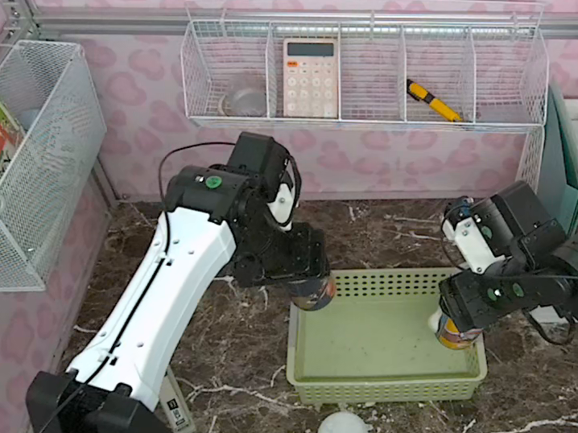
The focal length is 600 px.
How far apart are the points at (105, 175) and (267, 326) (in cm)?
48.2
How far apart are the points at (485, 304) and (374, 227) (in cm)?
51.3
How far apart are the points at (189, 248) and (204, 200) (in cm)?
5.6
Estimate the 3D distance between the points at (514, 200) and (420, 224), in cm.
60.0
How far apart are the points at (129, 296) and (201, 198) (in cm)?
11.5
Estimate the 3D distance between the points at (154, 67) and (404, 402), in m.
0.711
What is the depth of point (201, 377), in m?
0.982
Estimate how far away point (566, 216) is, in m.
0.854
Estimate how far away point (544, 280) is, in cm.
54.4
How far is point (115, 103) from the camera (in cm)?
110.8
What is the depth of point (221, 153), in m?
1.193
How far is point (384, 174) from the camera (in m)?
1.238
